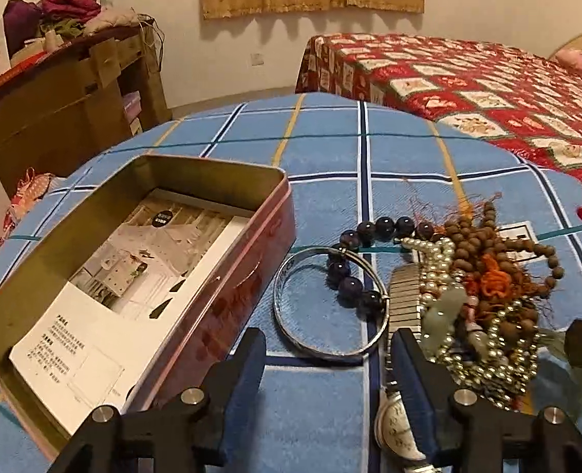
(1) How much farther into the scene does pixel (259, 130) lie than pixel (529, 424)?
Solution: ~282 mm
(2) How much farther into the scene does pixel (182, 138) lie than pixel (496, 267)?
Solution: ~215 mm
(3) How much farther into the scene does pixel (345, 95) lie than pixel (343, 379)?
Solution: ~680 mm
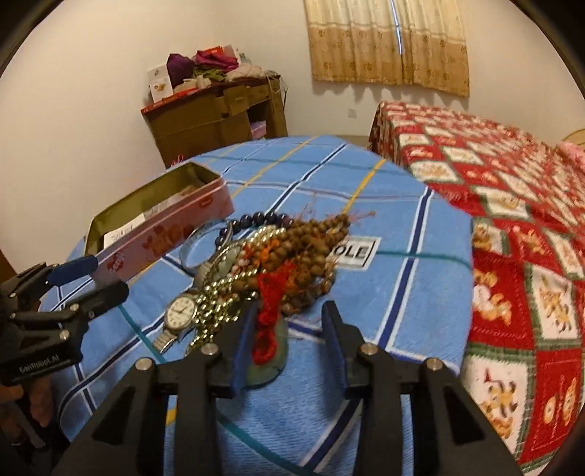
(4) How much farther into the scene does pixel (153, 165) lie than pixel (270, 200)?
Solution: ~991 mm
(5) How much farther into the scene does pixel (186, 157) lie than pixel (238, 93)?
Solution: ~210 mm
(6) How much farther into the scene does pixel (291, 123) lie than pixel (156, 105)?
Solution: ~1044 mm
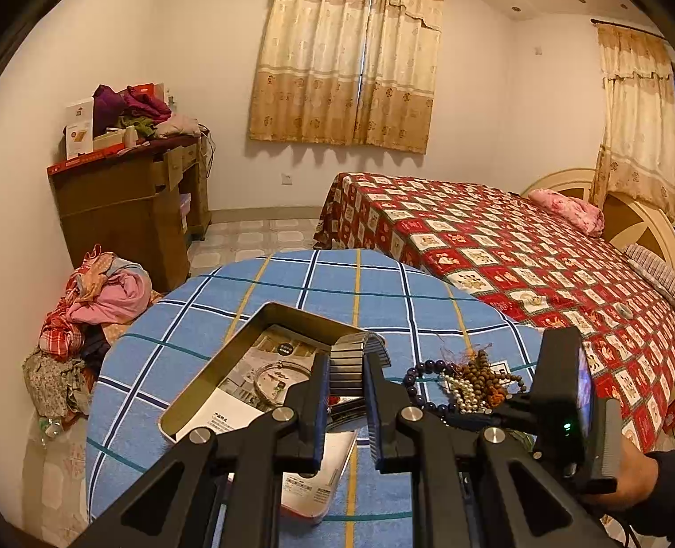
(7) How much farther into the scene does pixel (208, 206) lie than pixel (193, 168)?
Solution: ~472 mm
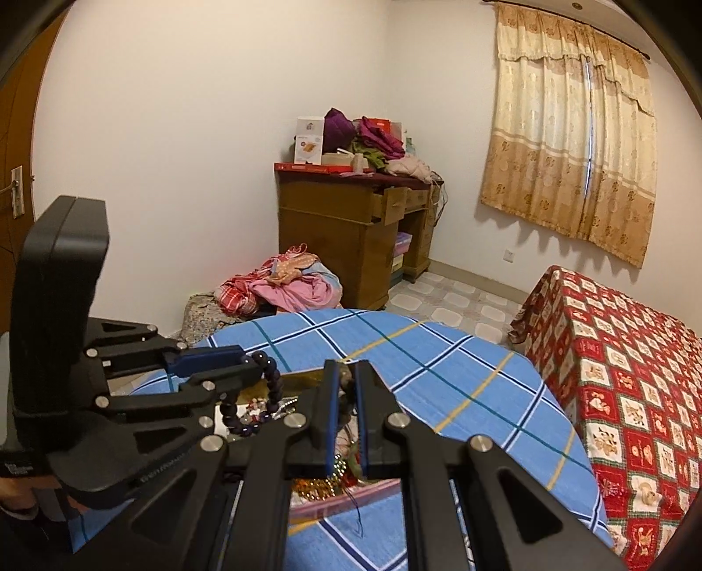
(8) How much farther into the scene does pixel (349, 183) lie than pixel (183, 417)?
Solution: ~1010 mm
